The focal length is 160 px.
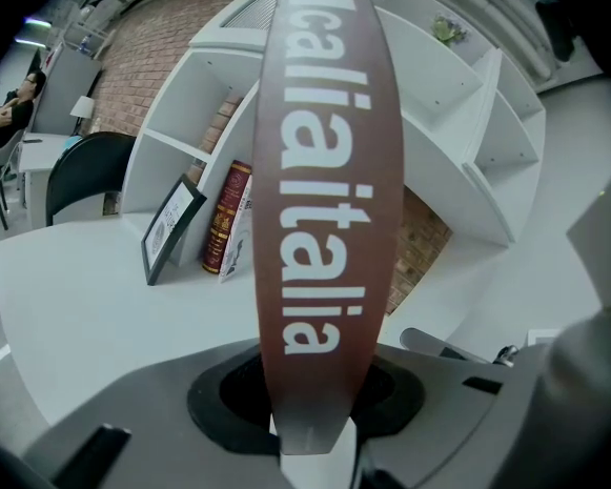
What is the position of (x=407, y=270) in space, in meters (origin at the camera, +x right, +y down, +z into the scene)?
(0.428, 0.105, 0.596)

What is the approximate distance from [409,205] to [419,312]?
395 mm

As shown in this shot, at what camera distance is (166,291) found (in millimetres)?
243

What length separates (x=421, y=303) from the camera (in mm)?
475

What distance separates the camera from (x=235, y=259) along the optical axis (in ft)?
1.31

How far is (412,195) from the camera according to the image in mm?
534

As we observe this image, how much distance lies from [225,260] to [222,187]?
168 mm

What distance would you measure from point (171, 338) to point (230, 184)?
31.5cm

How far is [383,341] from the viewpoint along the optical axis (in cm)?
50.7

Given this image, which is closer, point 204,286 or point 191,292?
point 191,292

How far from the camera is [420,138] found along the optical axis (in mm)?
247

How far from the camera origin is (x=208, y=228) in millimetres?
364

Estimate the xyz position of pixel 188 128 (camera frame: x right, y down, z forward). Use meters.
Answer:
(-0.363, -0.373, 0.375)

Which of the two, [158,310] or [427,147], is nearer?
[158,310]

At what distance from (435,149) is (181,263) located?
60.6 cm

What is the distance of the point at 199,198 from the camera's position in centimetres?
23.4

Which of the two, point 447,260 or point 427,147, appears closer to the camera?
point 427,147
